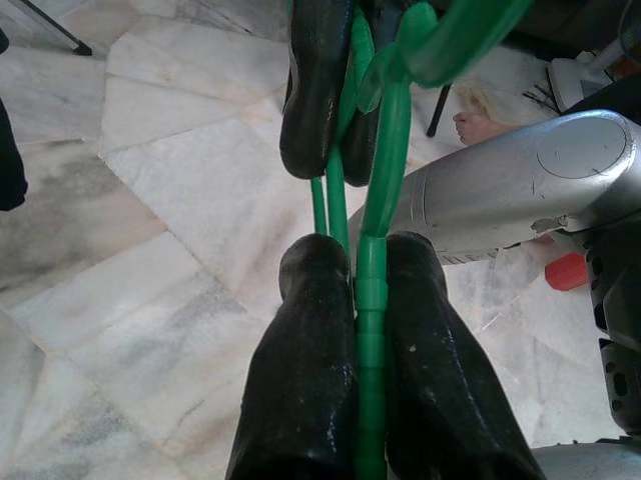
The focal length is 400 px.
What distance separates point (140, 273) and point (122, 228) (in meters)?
0.107

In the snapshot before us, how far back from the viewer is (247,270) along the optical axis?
2.718 feet

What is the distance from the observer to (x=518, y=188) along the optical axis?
10.33 inches

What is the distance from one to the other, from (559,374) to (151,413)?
875 mm

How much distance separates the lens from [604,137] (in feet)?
0.784

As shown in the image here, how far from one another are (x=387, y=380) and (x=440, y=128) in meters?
1.176

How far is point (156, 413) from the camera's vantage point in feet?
2.233

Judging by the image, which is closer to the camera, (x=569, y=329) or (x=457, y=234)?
(x=457, y=234)

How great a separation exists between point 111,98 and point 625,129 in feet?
3.259

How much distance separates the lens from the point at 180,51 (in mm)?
1026

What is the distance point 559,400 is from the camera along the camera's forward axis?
2.919 ft

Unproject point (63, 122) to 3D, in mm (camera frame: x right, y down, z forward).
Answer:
(-564, -264, 871)

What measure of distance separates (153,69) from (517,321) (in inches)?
42.41

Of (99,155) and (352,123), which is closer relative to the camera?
(352,123)

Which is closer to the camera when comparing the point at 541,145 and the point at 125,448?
the point at 541,145

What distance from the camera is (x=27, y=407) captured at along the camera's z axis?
64.7 centimetres

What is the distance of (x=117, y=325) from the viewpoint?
0.725 metres

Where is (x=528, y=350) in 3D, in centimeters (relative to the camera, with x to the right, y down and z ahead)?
(48.4, 25.2, 92.3)

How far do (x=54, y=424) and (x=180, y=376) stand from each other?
0.202m

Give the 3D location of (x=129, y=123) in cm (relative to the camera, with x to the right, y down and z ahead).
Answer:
(-43.5, -27.1, 90.7)

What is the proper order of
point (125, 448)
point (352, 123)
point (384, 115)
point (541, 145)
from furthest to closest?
point (125, 448)
point (541, 145)
point (352, 123)
point (384, 115)

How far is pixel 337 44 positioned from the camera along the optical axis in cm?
10.0

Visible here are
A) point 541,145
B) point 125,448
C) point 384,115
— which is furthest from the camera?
point 125,448
